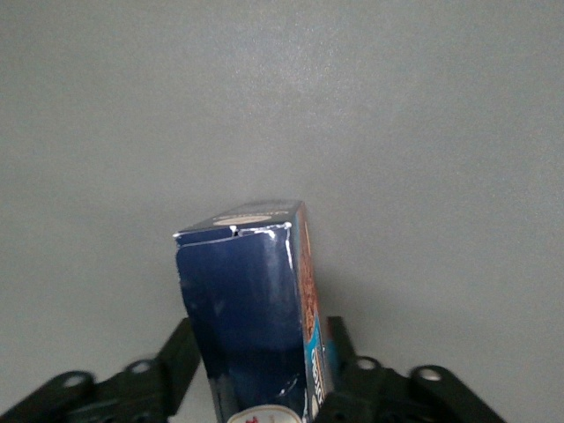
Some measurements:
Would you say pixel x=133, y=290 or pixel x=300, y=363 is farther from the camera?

Pixel x=133, y=290.

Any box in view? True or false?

True.

